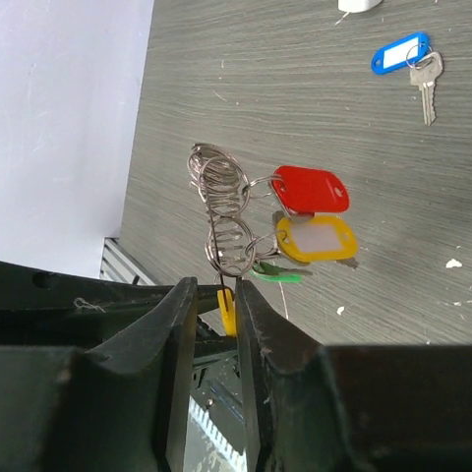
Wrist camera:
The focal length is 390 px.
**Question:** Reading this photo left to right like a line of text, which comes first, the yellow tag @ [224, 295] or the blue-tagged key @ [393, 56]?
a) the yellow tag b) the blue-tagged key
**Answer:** a

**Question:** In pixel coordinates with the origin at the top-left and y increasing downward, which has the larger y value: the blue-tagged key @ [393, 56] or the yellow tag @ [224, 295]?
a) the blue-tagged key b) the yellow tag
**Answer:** b

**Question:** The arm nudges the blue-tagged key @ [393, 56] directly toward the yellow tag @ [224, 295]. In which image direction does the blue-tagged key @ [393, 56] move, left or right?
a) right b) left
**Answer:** b

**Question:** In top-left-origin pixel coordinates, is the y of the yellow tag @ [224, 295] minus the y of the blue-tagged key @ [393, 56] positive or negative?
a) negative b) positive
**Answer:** b

